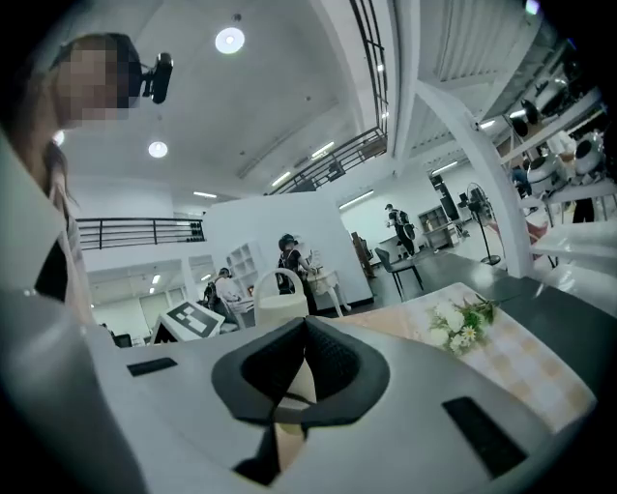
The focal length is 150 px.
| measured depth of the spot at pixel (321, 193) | 2.59 metres |
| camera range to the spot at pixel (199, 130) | 3.32 metres |
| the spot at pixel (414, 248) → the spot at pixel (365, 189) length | 2.47 metres |
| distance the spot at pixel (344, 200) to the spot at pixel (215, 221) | 4.21 metres |
